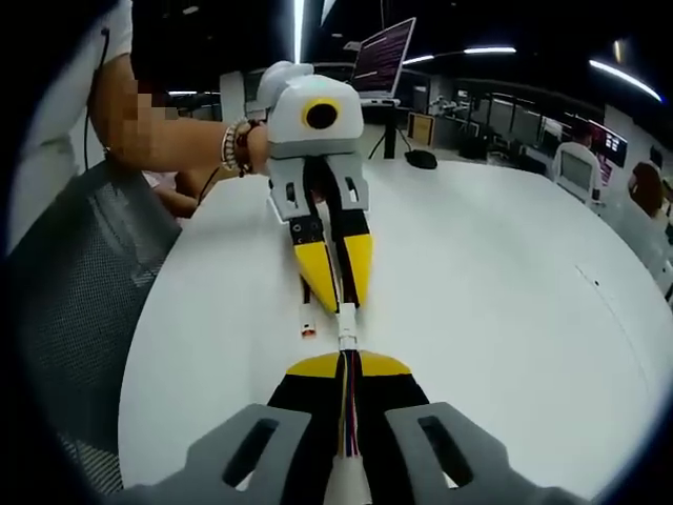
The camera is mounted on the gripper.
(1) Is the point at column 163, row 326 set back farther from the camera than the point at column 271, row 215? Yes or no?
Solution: No
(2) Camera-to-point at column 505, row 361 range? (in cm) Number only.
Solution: 12.5
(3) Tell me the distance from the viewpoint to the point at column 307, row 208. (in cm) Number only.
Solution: 15.7
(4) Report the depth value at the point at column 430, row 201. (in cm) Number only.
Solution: 32.9
